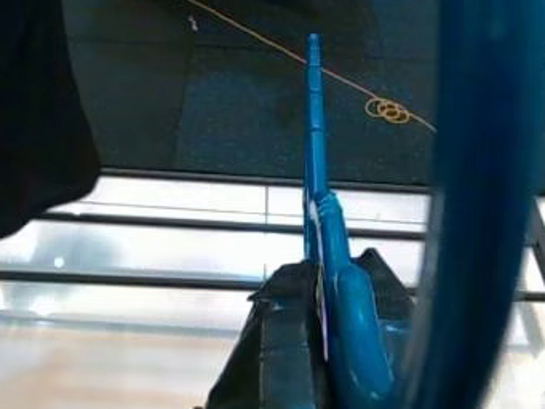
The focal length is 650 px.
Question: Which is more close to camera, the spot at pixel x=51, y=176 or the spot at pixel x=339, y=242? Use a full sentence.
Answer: Comparing how far the spot at pixel x=51, y=176 and the spot at pixel x=339, y=242 are from the camera, the nearer is the spot at pixel x=339, y=242.

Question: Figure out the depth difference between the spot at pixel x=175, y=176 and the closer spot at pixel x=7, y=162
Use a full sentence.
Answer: The depth of the spot at pixel x=175, y=176 minus the depth of the spot at pixel x=7, y=162 comes out to 41.7 cm.

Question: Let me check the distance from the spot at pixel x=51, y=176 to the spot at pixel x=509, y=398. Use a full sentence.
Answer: The distance separating the spot at pixel x=51, y=176 and the spot at pixel x=509, y=398 is roughly 67.7 cm.

